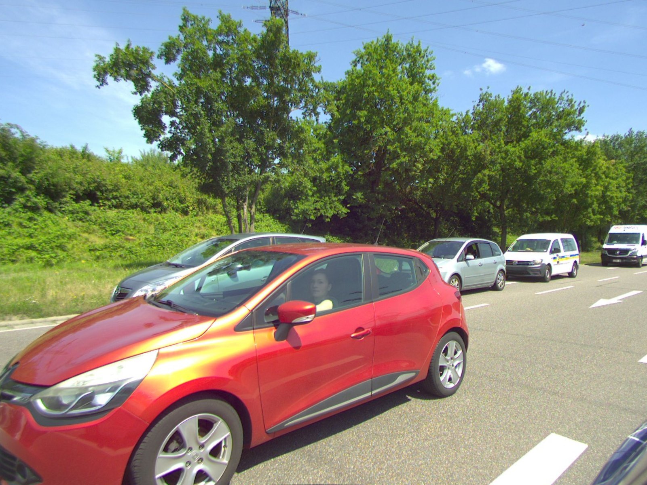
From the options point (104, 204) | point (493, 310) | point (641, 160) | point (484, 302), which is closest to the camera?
point (493, 310)

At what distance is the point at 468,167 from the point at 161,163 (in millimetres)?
19011

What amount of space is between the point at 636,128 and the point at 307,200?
4246 centimetres

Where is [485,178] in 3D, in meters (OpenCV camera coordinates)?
(8.72, -3.33, 21.78)

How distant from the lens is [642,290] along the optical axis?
12194mm

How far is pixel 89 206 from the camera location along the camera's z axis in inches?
739

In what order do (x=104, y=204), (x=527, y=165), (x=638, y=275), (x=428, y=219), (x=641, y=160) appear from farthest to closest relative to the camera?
(x=641, y=160) > (x=428, y=219) > (x=527, y=165) > (x=104, y=204) > (x=638, y=275)

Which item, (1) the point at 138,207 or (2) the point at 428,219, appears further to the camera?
(2) the point at 428,219

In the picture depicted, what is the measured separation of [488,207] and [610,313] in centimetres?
3281

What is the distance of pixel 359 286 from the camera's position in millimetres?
4455

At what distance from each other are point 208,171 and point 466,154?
63.2ft

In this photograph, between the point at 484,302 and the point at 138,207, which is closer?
the point at 484,302

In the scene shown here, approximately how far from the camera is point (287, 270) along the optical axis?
9.15 feet

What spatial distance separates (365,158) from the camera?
25.5m

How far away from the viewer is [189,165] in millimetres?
11966

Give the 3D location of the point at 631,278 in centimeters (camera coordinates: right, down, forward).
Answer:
(1195, 134, 1581)

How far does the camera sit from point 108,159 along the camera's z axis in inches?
936

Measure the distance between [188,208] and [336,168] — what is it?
9.04m

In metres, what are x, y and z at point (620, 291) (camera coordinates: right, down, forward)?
(8.72, 1.37, 11.93)

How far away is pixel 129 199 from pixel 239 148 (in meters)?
11.4

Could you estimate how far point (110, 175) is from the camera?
20.7 meters

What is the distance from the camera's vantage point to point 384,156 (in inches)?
1082

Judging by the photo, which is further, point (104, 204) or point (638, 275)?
point (104, 204)
